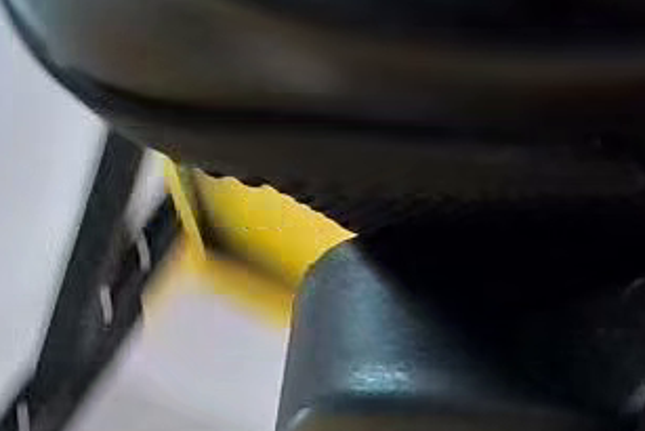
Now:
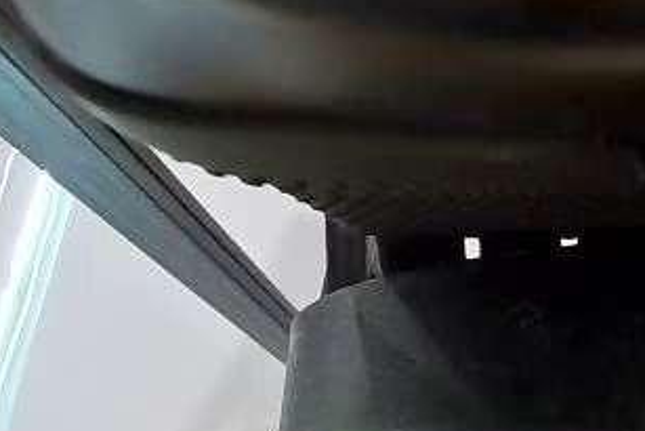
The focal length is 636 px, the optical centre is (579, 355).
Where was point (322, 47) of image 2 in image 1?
on the gripper
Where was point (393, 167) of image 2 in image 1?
on the gripper
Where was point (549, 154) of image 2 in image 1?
on the gripper
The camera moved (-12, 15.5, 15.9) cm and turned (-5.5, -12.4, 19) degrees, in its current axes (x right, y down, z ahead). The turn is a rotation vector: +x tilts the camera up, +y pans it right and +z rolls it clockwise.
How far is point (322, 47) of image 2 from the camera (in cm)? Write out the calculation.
Same point in image 1: it moves with the camera, so can't triangulate
Depth by eye ≈ 5.2 cm
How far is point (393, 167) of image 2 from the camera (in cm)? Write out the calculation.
Same point in image 1: it moves with the camera, so can't triangulate
Depth by eye ≈ 6.4 cm
